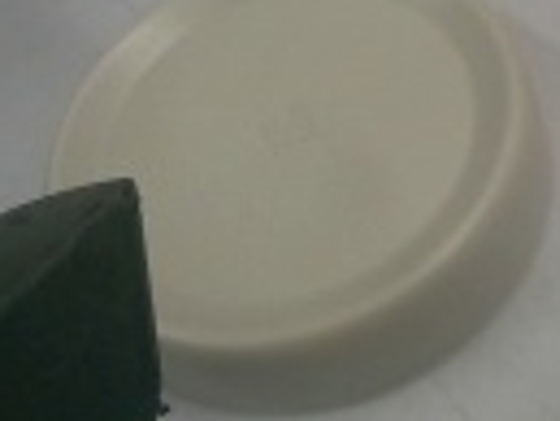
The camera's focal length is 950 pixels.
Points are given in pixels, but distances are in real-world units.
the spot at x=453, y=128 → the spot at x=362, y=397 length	0.045 m
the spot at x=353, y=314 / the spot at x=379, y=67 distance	0.045 m
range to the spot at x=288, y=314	0.141 m
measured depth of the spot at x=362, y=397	0.152 m
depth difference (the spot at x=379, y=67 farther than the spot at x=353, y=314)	0.022 m
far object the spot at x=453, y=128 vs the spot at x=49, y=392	The spot at x=453, y=128
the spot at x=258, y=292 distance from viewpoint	0.145 m
